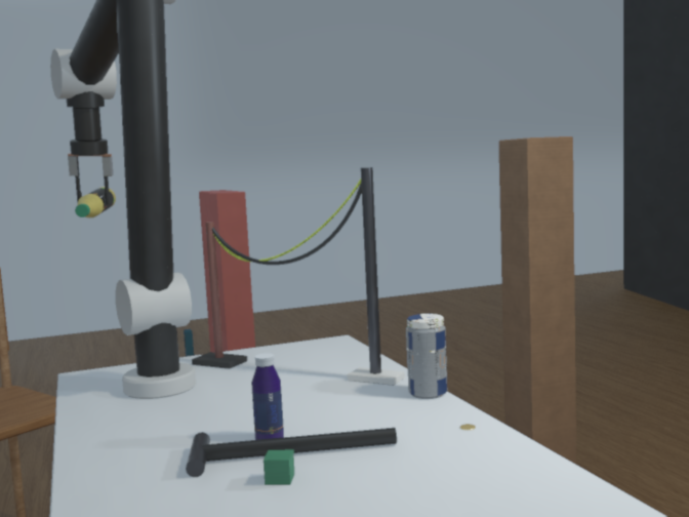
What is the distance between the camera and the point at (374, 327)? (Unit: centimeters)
145 cm
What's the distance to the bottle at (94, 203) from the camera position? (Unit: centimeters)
172 cm
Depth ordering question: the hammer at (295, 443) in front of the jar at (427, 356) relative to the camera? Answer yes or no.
yes
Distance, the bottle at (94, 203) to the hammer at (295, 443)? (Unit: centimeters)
89 cm
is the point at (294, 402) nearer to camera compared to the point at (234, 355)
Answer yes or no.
yes
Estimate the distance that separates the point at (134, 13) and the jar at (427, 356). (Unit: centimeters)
79 cm
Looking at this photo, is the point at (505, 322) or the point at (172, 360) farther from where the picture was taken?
the point at (505, 322)
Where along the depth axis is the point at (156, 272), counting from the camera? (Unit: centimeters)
142 cm
